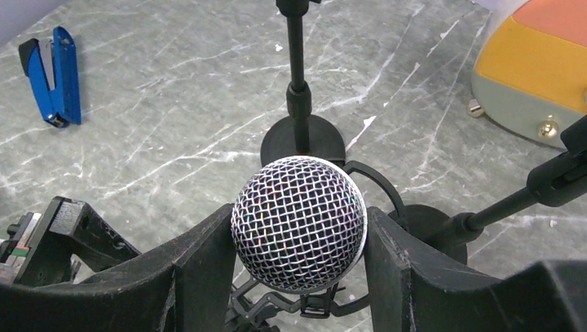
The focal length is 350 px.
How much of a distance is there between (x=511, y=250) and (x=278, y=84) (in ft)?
1.219

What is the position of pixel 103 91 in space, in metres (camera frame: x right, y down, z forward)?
(-0.270, -0.105, 0.519)

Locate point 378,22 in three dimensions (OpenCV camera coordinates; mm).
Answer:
(133, -223, 542)

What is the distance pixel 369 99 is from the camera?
492mm

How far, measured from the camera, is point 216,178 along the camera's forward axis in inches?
18.13

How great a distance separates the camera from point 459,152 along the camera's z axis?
0.456 meters

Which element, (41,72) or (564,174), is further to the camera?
(41,72)

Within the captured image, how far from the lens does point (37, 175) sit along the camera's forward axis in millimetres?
475

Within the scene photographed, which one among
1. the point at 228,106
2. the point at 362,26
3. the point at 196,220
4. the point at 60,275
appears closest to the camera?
the point at 60,275

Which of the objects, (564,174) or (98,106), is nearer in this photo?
(564,174)

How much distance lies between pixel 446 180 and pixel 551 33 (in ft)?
0.650

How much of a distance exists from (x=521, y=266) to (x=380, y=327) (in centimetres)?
38.4

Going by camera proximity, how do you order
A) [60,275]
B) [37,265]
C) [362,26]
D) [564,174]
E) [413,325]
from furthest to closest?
[362,26] → [60,275] → [37,265] → [564,174] → [413,325]

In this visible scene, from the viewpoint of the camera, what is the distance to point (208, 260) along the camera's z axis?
4.13 inches

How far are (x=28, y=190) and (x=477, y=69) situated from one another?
0.568 meters

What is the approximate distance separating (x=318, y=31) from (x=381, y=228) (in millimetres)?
486

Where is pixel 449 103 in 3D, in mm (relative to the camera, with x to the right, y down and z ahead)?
(220, -88, 484)

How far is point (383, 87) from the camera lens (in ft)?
1.634

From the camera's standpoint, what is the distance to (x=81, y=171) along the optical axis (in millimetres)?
474

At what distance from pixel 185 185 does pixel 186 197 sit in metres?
0.016

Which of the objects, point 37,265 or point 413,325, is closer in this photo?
point 413,325

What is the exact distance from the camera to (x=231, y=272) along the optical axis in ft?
0.432

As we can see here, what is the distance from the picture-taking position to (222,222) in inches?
4.82
